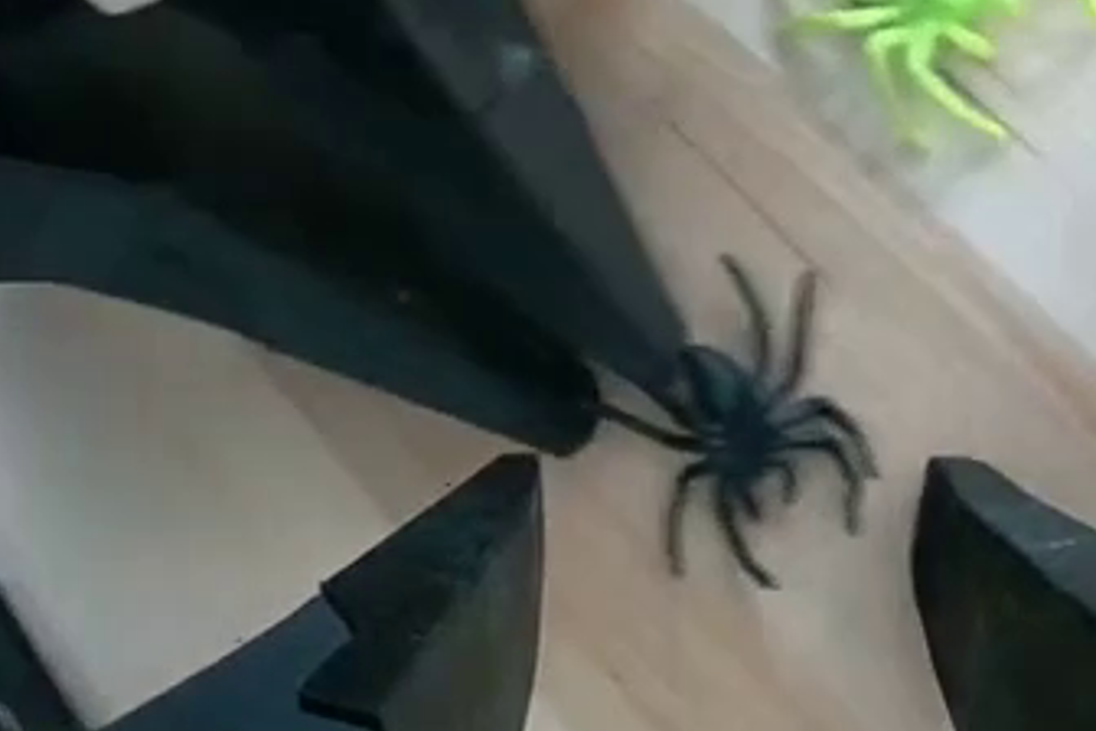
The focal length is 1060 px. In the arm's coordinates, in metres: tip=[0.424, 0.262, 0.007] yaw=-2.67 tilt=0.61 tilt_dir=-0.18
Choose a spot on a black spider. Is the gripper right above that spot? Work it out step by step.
Black spider: at (755, 422)
Going straight down, the gripper lands at: (779, 508)
Error right in the image ≈ -0.002 m
Error up in the image ≈ 0.009 m
Image right, in the arm's axes = (cos(yaw), sin(yaw)) = (cos(-2.67), sin(-2.67)) = (-0.891, -0.454)
Image up, in the arm's axes = (-sin(yaw), cos(yaw)) = (0.454, -0.891)
Move = error right × image right + error up × image up = -0.002 × (-0.891, -0.454) + 0.009 × (0.454, -0.891) = (0.006, -0.007) m
Goal = tip + move = (0.424, 0.262) + (0.006, -0.007) = (0.430, 0.255) m
Length of the move = √(0.006² + (-0.007)²) = 0.009 m
Lined up (within 0.02 m)? 0.009 < 0.02, so yes
